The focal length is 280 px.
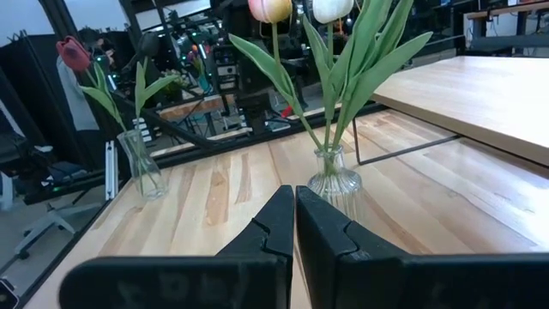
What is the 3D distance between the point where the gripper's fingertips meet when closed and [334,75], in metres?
0.172

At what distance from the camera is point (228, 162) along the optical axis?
665 mm

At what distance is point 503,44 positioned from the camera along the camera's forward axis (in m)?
2.797

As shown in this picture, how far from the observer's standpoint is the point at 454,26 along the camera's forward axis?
3733 mm

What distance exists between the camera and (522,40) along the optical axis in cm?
266.7

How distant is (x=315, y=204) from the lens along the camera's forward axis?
85mm

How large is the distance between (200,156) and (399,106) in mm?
538

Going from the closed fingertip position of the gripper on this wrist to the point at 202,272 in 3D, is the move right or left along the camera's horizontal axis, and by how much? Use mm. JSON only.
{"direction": "left", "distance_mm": 19}

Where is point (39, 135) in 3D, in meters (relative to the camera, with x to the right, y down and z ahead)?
(-2.923, -0.208, 3.431)

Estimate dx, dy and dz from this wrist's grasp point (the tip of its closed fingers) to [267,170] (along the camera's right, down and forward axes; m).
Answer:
(-0.023, 0.019, 0.466)

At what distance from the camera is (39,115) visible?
3.346 metres

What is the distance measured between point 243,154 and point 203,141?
127mm

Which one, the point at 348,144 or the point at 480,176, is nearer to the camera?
the point at 480,176

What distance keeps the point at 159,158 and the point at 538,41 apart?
3455 mm

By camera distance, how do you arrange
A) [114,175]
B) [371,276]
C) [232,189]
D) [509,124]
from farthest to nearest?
[114,175] → [232,189] → [509,124] → [371,276]

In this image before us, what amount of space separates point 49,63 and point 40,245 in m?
2.068

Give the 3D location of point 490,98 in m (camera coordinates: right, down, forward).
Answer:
(0.202, -0.050, 0.257)

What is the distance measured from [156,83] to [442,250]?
1.758ft

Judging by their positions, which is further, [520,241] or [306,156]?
[306,156]

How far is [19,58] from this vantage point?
3091 millimetres

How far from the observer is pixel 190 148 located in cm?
77.5

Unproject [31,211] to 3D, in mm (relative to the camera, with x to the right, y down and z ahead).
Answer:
(-2492, 614, 2832)

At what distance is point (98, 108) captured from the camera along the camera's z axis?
65.1 centimetres

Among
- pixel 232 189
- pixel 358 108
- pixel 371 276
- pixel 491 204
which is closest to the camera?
pixel 371 276

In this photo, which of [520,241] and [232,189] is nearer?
[520,241]

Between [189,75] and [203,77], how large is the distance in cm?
10.5

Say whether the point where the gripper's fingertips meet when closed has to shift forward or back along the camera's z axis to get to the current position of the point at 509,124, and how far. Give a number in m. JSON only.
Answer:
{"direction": "forward", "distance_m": 0.090}
